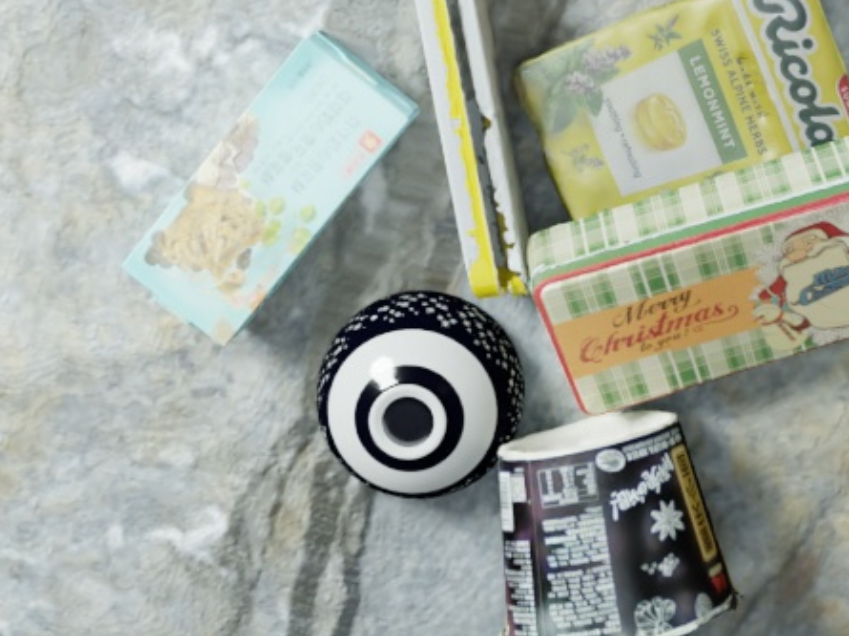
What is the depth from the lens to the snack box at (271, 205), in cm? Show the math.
Opposite edges: (368, 66), (169, 311)
Real span across the view ≈ 17.9 cm
Span in pixels = √((368 − 169)² + (311 − 66)²) = 316 px
Focal length ≈ 1750 px
Distance = focal length × real span / span in pixels = 1750 × 17.9 / 316 = 99.1 cm
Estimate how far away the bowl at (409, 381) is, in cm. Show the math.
Opposite edges: (421, 290), (421, 498)
Real span across the view ≈ 11.8 cm
Span in pixels = 498 − 290 = 208 px
Distance = focal length × real span / span in pixels = 1750 × 11.8 / 208 = 99.3 cm
